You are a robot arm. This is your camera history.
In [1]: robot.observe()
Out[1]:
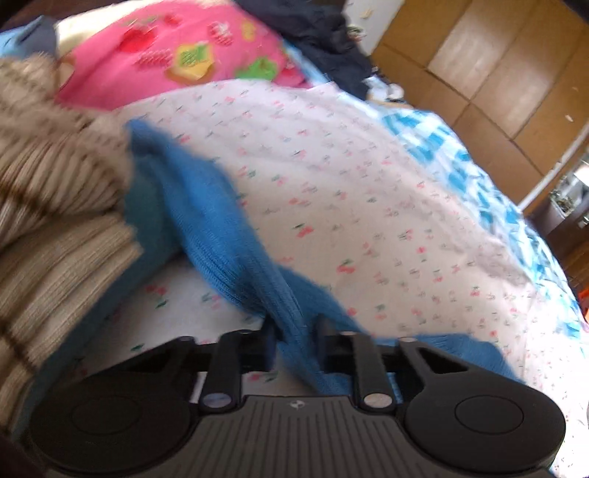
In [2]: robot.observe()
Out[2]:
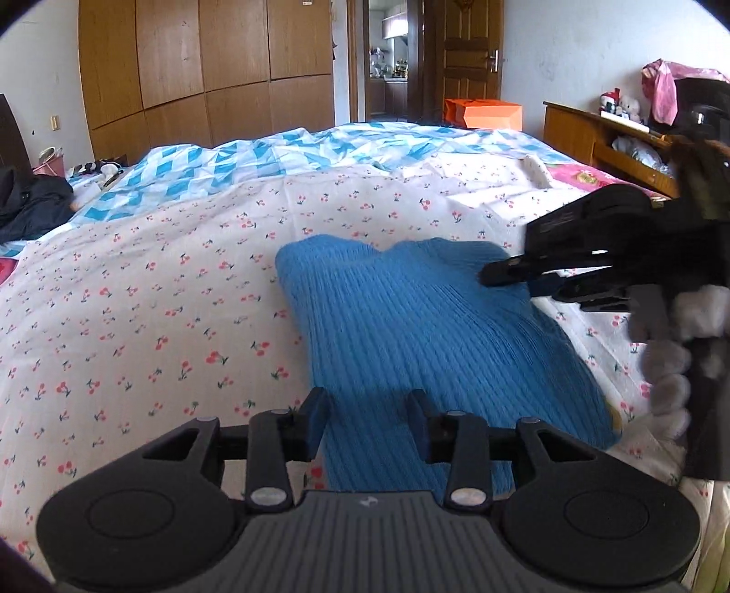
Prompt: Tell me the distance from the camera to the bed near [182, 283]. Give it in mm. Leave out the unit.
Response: 329

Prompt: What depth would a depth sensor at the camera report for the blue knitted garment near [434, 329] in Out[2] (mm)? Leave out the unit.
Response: 194

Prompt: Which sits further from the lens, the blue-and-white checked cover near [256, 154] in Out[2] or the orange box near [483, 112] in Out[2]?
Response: orange box

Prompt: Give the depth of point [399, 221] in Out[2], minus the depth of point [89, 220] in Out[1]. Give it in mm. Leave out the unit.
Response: 329

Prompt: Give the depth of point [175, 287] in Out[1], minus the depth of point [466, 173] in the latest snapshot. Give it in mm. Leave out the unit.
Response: -419

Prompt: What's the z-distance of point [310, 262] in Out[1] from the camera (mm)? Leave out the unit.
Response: 204

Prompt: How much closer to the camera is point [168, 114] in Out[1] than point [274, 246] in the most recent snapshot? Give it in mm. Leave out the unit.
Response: 128

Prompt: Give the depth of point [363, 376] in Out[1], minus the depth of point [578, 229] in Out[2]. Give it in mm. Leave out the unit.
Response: -71

